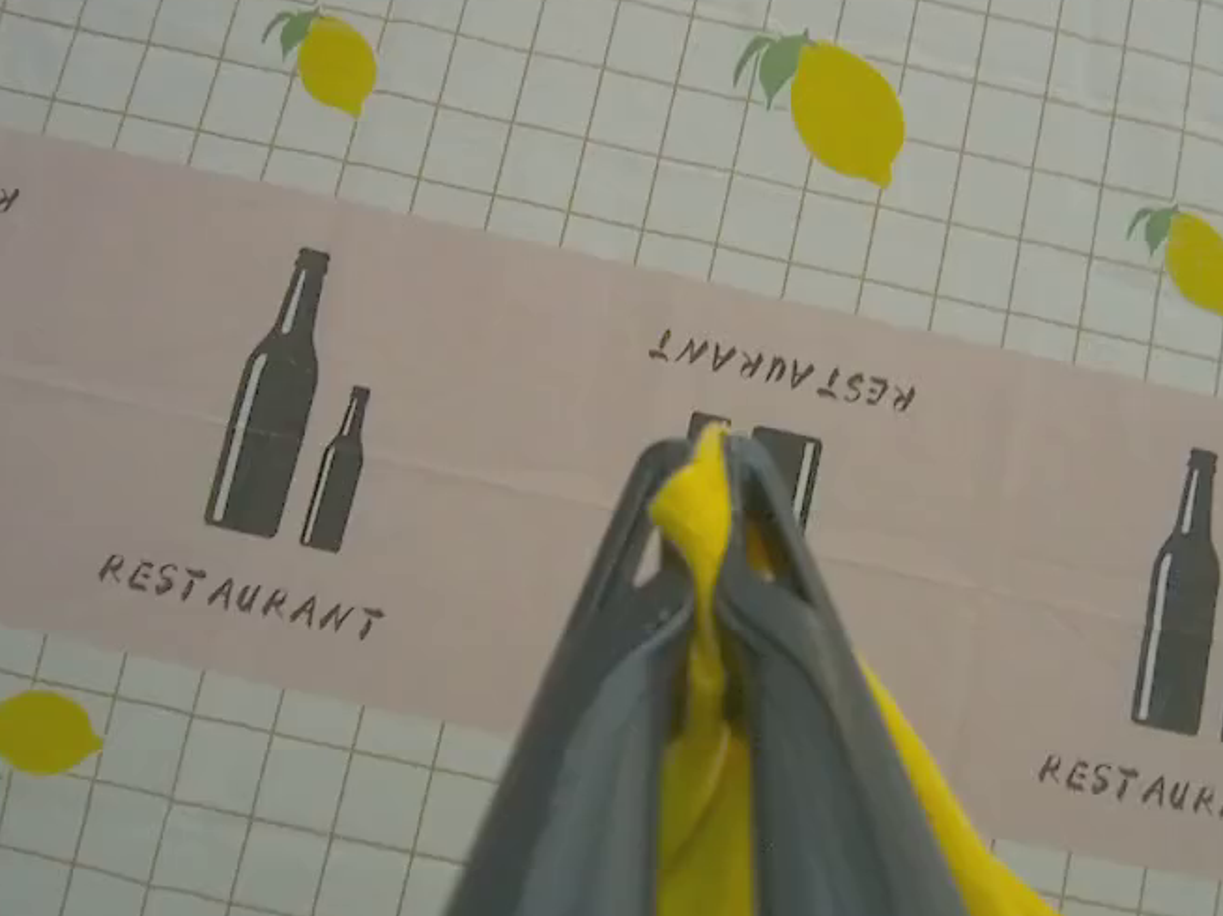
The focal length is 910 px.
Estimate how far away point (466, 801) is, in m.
0.546
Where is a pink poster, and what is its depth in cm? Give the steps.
Location: (210, 419)
Opposite edges: (354, 697), (459, 230)
Span in pixels = sqrt((459 - 354)^2 + (697 - 230)^2) = 479 px
True span ≈ 30.0 cm
Distance from the camera = focal length * true span / span in pixels = 910 * 30.0 / 479 = 57.0 cm
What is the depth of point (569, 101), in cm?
60.3
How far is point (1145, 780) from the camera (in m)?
0.555
